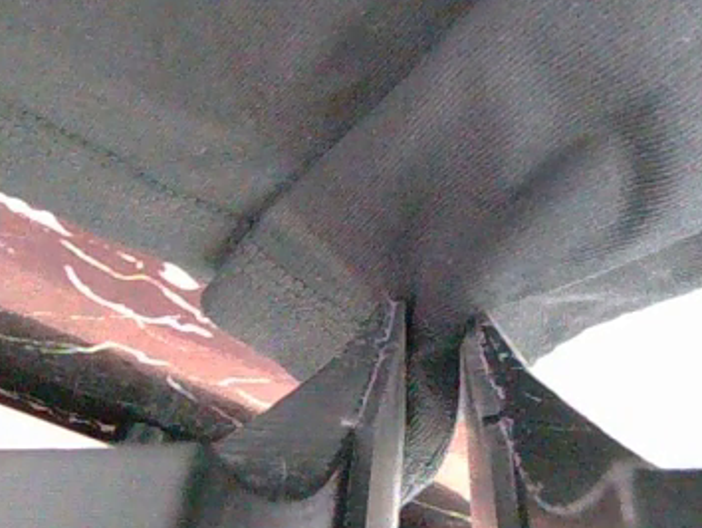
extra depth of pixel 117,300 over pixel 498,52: 9.5 cm.
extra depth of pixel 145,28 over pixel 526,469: 6.7 cm.
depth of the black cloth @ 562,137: 12.4 cm.
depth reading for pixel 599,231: 13.1 cm.
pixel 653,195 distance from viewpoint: 12.3 cm.
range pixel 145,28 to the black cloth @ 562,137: 7.5 cm.
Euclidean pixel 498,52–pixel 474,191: 2.7 cm.
